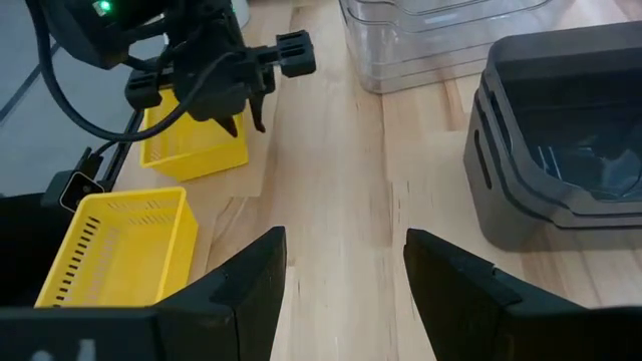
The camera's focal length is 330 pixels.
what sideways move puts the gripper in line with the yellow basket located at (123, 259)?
Something like 21.5 centimetres to the left.
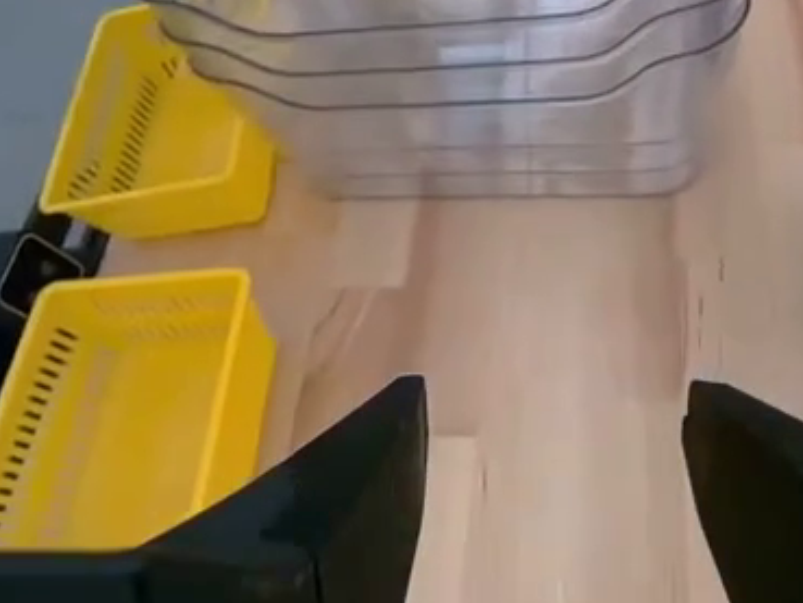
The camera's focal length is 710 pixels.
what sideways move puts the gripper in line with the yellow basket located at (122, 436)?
Something like 20.0 centimetres to the left.
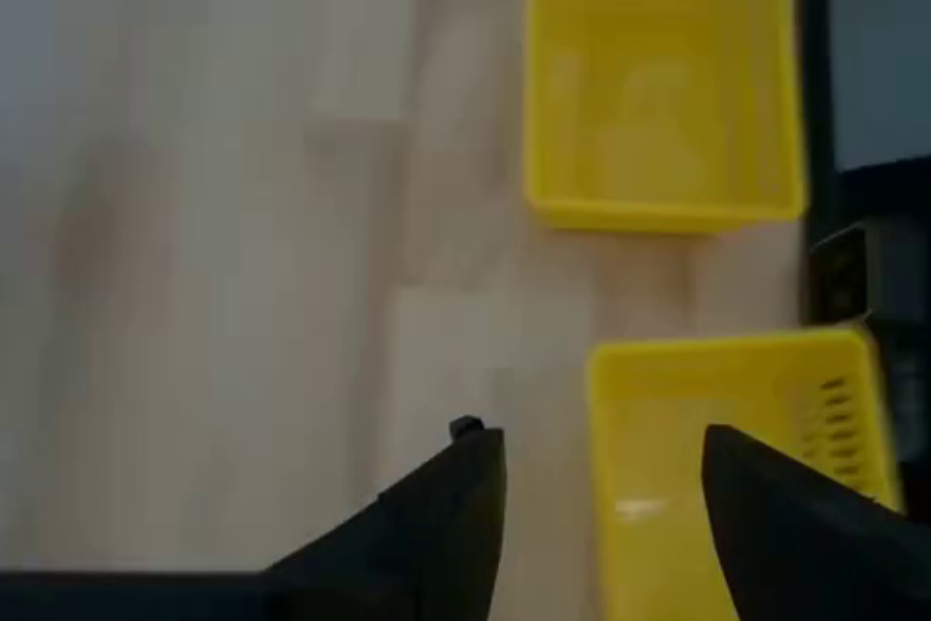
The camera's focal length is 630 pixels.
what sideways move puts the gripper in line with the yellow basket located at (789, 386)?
Something like 10.1 centimetres to the right.
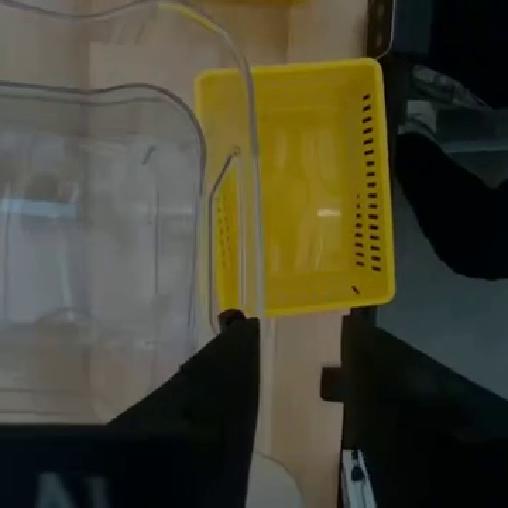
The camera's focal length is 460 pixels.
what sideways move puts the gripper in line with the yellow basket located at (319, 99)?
Something like 2.9 centimetres to the right.
